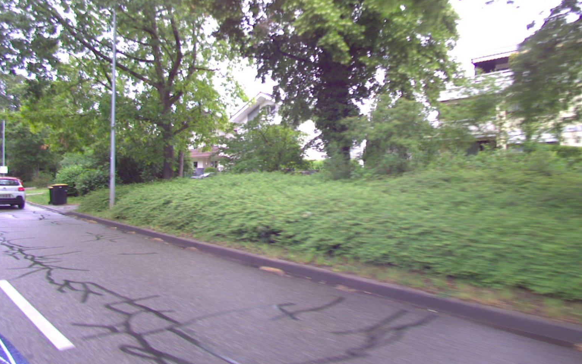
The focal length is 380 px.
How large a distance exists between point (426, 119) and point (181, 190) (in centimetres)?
842

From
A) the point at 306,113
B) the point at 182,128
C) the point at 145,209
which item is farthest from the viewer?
the point at 182,128

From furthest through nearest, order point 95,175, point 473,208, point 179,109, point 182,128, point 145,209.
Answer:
1. point 95,175
2. point 182,128
3. point 179,109
4. point 145,209
5. point 473,208

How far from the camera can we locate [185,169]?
1127 inches

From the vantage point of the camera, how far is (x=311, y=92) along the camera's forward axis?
53.4 feet

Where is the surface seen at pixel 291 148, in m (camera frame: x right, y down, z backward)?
(0.02, -1.90, -22.21)

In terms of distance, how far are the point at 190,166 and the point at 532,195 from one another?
81.2 feet

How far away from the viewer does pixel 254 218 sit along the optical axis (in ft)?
26.4

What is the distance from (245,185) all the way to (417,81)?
670 cm

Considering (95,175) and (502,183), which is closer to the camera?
(502,183)

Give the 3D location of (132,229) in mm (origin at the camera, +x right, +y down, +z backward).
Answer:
(-4496, 1291, -11042)

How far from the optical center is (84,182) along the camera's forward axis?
22554 mm

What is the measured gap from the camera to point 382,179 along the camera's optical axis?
33.4ft

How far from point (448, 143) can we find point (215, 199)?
25.5 ft

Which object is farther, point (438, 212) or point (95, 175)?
point (95, 175)

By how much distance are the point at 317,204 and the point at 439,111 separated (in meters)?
7.21

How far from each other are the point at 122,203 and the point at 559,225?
39.5 feet

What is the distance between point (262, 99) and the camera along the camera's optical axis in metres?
40.2

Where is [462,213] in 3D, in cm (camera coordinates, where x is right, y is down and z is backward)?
(295, 52, -644)

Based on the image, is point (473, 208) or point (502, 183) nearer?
point (473, 208)

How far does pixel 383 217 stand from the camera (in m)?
6.57

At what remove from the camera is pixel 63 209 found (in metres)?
19.3

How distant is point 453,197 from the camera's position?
7.50 meters
